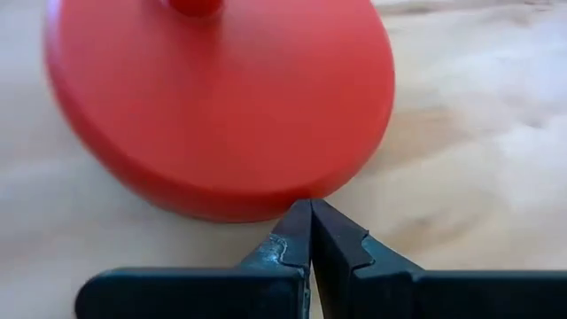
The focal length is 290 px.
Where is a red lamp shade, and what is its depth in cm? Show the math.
Position in the image: (225, 97)
Edges: (63, 110), (390, 110)
Apparent size = 390 - 63 = 327 px
Real size ≈ 11.5 cm
Distance = focal length × real size / apparent size = 290 × 11.5 / 327 = 10.2 cm
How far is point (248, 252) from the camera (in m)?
0.12
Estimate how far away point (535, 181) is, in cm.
16.9
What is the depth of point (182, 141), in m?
0.09
